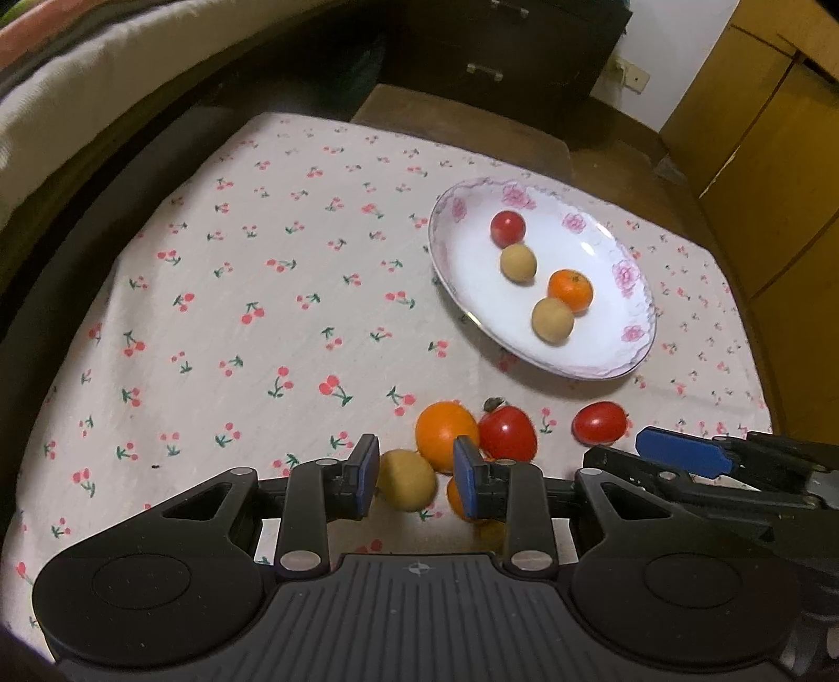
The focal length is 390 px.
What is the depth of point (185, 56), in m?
0.199
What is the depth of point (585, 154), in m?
1.041
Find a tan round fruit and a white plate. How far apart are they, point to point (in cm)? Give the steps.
Tan round fruit: pixel (551, 318), depth: about 24.2 cm
White plate: pixel (613, 334), depth: about 27.2 cm
Difference in the image plane: about 6.2 cm
Depth difference = 27.2 - 24.2 = 3.0 cm
Straight-line distance = sqrt(difference in the image plane^2 + depth difference^2) = sqrt(6.2^2 + 3.0^2) = 6.9 cm
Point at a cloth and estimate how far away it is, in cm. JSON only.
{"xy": [278, 318], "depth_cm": 22.4}
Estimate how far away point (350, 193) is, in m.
0.298
